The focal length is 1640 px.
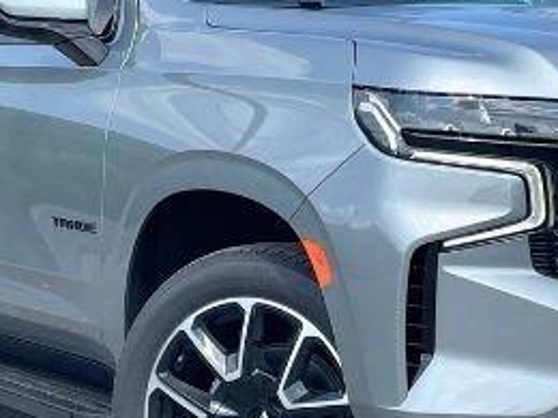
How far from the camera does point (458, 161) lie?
369 centimetres

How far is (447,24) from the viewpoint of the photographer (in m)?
4.13

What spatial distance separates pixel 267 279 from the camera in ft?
13.4

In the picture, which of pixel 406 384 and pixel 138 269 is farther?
pixel 138 269

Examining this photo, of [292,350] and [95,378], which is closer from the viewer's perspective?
[292,350]

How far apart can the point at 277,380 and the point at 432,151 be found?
31.6 inches

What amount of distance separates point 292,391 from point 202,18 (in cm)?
108

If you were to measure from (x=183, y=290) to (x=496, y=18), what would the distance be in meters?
1.10

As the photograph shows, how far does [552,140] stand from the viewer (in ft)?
12.0

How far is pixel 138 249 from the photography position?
4.54 meters

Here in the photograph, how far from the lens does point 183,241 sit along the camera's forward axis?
461 cm

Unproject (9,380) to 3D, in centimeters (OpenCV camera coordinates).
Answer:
(-82, 52, 504)

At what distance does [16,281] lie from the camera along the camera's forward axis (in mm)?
5020

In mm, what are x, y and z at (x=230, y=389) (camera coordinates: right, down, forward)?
(-124, 467, 4269)

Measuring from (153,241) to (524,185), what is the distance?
50.7 inches

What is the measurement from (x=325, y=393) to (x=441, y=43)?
2.99 feet

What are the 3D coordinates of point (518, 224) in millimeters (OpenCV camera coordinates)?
(536, 34, 3662)

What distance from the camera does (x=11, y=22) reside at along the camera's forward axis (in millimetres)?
4794

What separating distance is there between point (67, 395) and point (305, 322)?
3.54 ft

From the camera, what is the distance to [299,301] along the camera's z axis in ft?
13.2

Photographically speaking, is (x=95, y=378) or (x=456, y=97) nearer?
(x=456, y=97)
